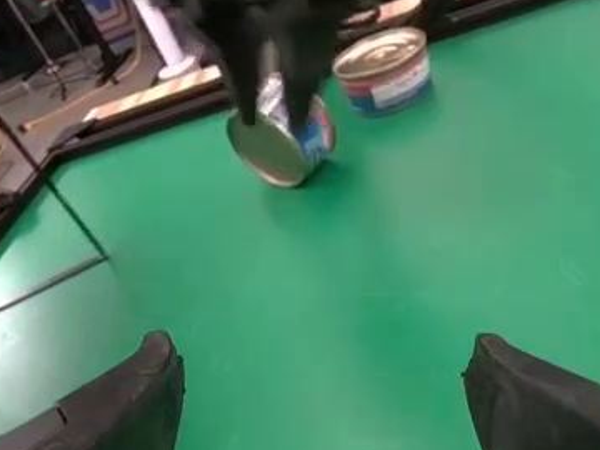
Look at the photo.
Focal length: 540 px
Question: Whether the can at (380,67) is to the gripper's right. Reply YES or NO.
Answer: YES

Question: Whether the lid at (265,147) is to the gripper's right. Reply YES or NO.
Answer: NO

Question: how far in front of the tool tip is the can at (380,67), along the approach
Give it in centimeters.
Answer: 40.7

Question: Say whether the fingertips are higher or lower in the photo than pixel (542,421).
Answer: higher

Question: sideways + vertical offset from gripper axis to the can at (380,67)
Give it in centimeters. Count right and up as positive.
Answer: (8.2, 6.1)

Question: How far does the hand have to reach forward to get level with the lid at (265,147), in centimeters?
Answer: 34.4

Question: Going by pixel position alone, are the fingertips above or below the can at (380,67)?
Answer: below

